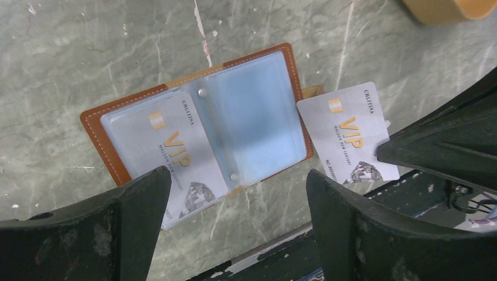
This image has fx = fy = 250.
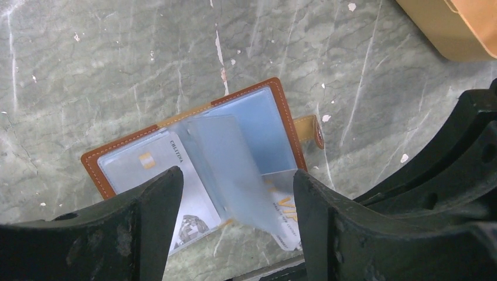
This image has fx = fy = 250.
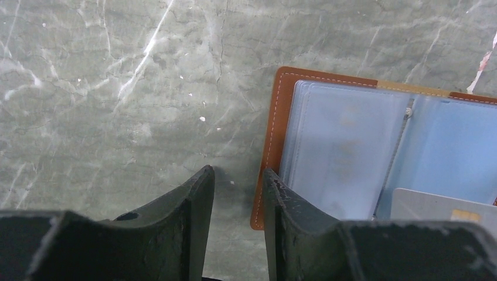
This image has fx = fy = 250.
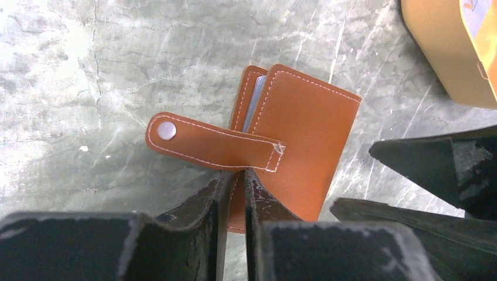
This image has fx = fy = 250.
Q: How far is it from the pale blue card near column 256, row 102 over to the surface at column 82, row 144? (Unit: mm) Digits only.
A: 92
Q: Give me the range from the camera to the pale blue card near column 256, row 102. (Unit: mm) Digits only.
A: 148
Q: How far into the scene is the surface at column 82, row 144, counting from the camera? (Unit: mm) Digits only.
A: 121
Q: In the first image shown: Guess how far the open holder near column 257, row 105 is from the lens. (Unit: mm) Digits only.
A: 195
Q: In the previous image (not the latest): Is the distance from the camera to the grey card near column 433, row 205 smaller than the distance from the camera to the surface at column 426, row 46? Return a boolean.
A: True
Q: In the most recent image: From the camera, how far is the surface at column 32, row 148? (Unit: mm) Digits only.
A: 113
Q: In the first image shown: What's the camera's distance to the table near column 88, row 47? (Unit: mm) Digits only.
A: 155
